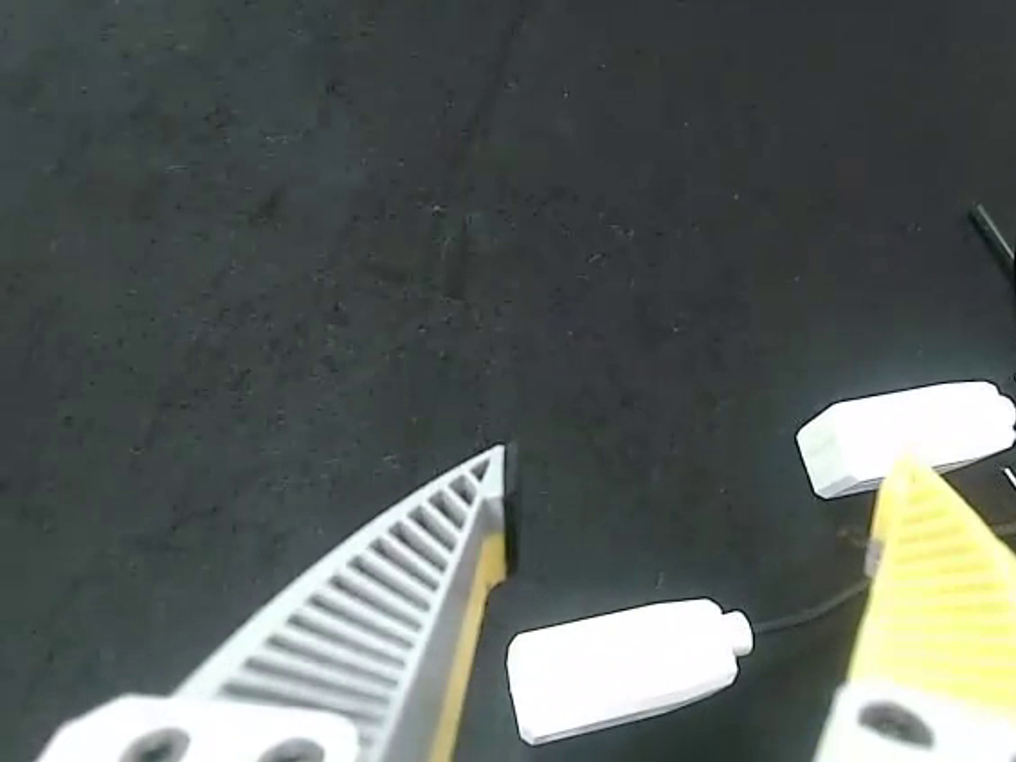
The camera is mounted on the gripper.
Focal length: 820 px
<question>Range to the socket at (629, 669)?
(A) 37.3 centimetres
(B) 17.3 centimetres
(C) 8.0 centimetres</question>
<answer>(B) 17.3 centimetres</answer>
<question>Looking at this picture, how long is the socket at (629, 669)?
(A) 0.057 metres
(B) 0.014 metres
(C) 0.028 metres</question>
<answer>(A) 0.057 metres</answer>
